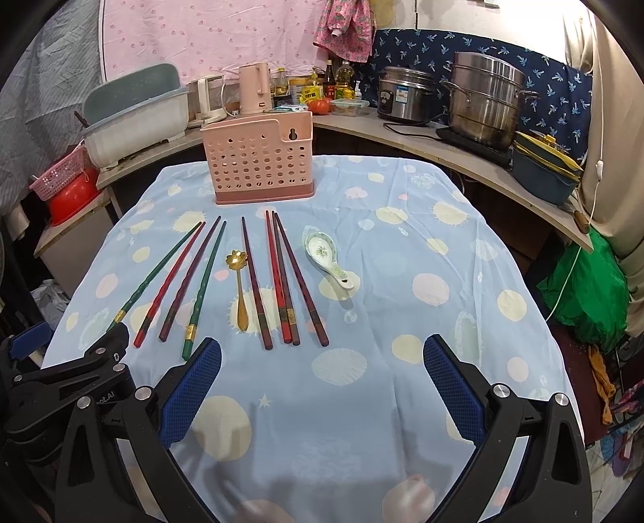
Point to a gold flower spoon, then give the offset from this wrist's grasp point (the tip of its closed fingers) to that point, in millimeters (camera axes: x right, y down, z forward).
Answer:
(240,289), offset (-97, -15, 147)

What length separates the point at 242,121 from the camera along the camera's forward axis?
370 millimetres

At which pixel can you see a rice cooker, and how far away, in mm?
(407, 94), 789 mm

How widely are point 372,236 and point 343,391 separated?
0.709 ft

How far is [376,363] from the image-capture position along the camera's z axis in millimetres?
210

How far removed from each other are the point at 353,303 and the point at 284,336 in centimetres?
8.0

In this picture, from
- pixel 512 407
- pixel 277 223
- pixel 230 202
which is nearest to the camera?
pixel 512 407

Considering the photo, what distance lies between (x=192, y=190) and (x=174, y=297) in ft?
1.019

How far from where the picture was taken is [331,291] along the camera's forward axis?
274mm

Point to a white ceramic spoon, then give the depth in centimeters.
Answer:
(327, 255), 31.3 centimeters

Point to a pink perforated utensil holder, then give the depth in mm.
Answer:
[259, 159], 370 mm

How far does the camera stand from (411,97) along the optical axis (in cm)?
79.4

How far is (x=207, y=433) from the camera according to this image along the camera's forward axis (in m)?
0.157

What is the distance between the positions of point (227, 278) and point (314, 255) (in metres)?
0.112

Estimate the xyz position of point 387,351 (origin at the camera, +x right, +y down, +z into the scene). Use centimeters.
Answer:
(5.9, 7.6, 22.0)

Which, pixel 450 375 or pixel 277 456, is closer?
pixel 450 375

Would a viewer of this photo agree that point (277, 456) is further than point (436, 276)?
No

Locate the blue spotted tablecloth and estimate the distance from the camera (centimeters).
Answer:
[402, 281], 28.1 centimeters

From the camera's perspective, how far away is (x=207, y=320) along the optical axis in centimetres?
24.3

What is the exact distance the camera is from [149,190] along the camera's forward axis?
479 millimetres

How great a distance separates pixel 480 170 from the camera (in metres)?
0.541

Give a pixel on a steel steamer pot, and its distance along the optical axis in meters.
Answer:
(484, 99), 0.514 meters

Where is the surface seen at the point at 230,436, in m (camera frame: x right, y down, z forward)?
(-0.074, 0.133, 0.157)
